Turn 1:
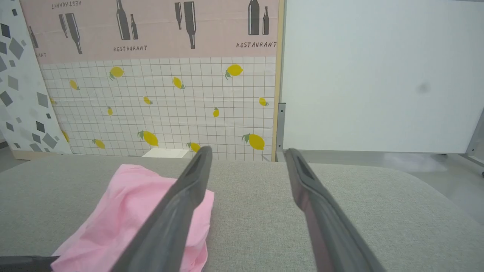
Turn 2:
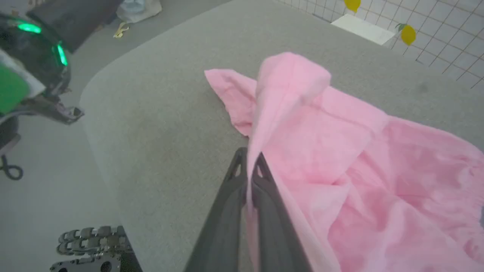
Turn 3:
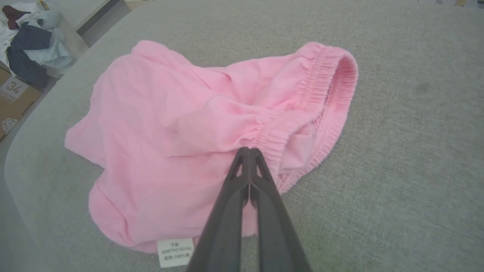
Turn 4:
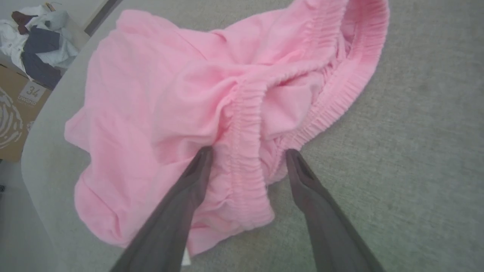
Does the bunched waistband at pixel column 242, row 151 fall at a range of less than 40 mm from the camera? no
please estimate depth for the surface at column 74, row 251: 175 mm
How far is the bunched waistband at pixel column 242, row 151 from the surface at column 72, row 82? 400 mm
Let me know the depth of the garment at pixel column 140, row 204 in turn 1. 211 mm
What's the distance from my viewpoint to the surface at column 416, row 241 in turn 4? 81 mm
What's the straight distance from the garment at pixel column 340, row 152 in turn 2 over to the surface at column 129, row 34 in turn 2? 1392 mm
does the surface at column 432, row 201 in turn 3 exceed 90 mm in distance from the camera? yes
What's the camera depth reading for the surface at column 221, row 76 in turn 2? 264 mm
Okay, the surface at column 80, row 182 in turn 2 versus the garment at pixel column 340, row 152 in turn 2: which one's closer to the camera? the garment at pixel column 340, row 152 in turn 2
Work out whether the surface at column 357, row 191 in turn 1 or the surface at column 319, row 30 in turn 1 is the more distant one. the surface at column 319, row 30 in turn 1
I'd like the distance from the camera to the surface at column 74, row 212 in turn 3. 202 mm
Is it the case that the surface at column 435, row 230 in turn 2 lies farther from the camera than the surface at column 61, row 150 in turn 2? no
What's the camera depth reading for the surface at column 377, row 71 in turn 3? 168 mm
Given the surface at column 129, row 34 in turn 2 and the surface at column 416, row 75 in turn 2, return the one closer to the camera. the surface at column 416, row 75 in turn 2
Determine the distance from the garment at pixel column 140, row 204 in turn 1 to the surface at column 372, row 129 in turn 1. 1167 mm
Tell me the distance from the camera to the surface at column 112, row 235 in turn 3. 128 mm
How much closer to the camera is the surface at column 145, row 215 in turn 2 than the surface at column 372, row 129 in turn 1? 809 mm
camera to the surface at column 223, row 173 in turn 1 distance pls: 408 mm
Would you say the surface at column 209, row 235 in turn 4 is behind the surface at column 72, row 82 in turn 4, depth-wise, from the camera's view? no
